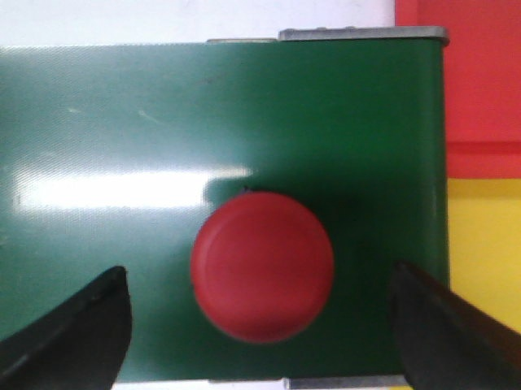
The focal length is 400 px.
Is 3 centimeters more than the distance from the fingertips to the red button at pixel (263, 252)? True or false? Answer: true
